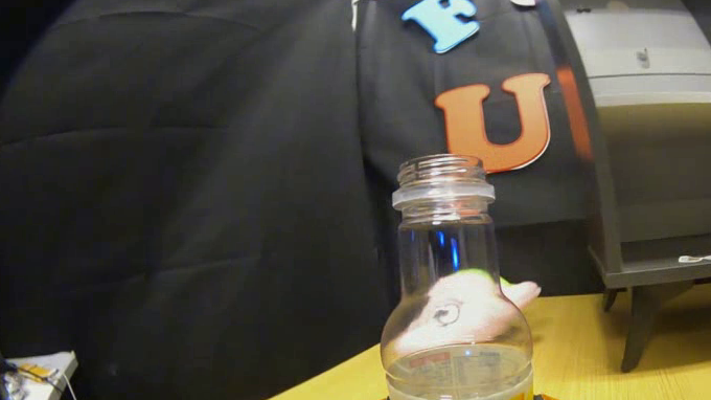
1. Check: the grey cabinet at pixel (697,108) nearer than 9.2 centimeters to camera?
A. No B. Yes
A. No
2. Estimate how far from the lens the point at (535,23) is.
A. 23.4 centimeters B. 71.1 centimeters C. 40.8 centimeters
B. 71.1 centimeters
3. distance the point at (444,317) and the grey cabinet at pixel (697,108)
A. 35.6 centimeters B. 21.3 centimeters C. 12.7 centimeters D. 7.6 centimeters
A. 35.6 centimeters
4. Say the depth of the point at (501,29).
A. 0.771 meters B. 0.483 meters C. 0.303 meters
A. 0.771 meters
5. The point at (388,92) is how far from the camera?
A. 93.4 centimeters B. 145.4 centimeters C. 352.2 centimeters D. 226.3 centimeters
A. 93.4 centimeters
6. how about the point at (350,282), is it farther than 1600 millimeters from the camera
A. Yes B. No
B. No
